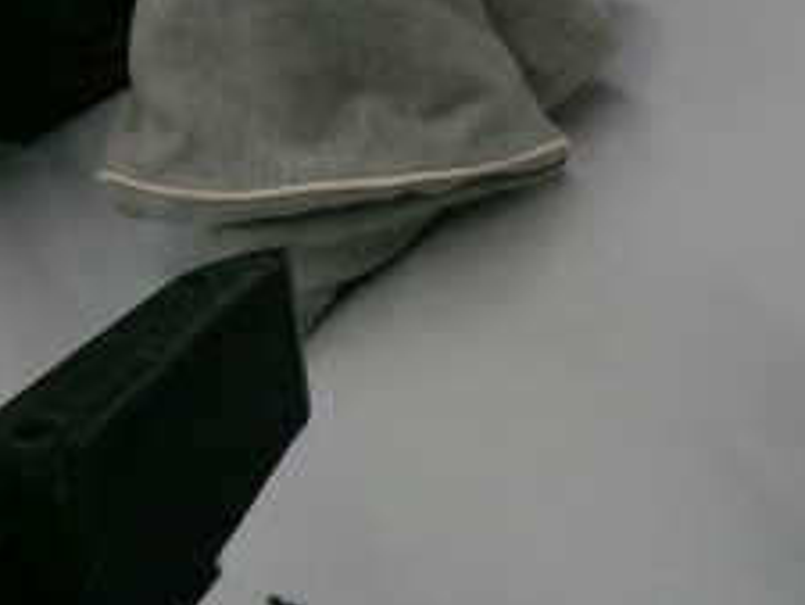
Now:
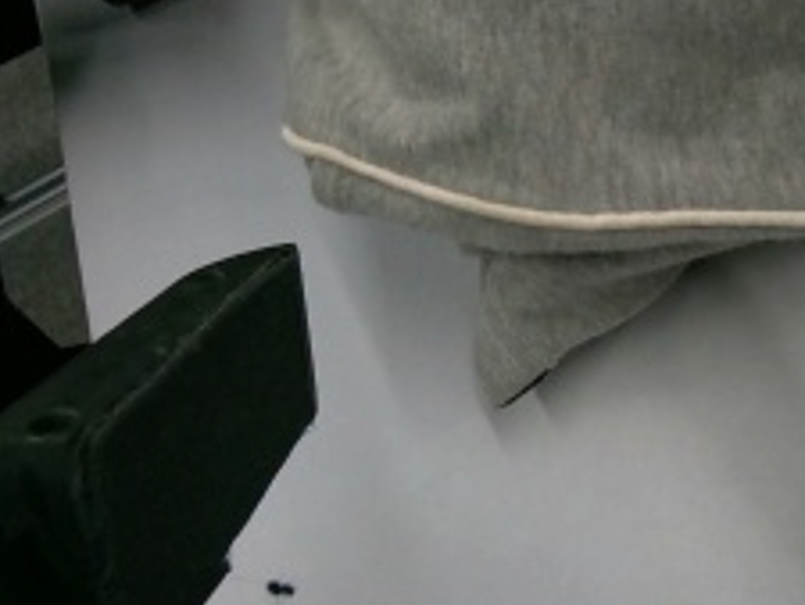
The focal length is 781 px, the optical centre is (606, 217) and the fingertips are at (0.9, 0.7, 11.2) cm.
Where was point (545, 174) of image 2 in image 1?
[224, 170]
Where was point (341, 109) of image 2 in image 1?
[126, 151]
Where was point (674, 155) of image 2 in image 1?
[308, 153]
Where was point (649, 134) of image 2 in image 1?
[292, 143]
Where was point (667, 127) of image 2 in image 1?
[302, 137]
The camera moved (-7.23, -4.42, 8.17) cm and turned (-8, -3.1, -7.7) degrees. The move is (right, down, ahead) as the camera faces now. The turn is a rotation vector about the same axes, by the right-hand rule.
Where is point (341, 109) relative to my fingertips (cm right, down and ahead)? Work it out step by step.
In image 1: (126, 151)
Lens distortion: small
Without the rotation = (126, 151) rotated by (8, 3.1, 7.7) degrees = (191, -18)
Disparity in x = 191 − 341 = -150 px
Pixels from centre = 191 − 606 = -415 px
Depth = (focal length × move right − pixels from centre × move ahead) / disparity = (781 × (-7.23) − (-415) × 8.17) / (-150) = (-5646.63 − (-3390.55)) / (-150) = -2256.08 / (-150) = 15.0 cm
Right of the camera = (x − centre x) × depth / focal length = (341 − 606) × 15.0 / 781 = -5.1 cm
Down from the camera = (y − centre y) × depth / focal length = (109 − 217) × 15.0 / 781 = -2.1 cm
Offset = (right, down, depth) − fingertips = (-5.1, -2.1, 15.0) − (0.9, 0.7, 11.2) = (-6.0, -2.8, 3.8) cm
If I closed now, would that point be between the fingertips? no
